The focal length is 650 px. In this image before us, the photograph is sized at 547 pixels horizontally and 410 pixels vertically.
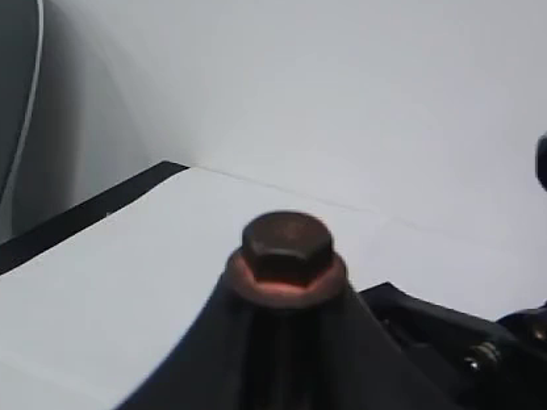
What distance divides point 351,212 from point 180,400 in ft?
2.264

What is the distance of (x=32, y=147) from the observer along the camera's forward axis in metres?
1.033

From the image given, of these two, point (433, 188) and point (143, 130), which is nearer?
point (433, 188)

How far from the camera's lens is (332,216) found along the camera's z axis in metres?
0.749

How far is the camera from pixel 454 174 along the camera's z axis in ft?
2.252

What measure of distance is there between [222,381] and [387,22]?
0.625 metres

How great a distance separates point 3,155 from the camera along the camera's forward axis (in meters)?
0.851

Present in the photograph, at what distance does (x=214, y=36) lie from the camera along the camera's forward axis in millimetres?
770

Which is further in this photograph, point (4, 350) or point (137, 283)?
point (137, 283)

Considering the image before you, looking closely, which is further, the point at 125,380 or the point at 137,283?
the point at 137,283

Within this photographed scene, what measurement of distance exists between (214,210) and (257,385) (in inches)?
25.47

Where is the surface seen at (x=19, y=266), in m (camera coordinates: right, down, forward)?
(-0.248, 0.059, 0.648)

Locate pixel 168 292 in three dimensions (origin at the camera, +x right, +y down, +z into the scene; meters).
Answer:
(-0.097, 0.080, 0.613)

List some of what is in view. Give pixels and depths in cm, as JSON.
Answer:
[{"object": "bolt", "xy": [287, 258], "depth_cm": 10.1}]

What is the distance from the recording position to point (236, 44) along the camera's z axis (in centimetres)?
75.9

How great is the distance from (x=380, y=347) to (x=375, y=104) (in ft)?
2.076

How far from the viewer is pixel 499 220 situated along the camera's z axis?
0.679 meters

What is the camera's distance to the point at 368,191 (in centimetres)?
74.9
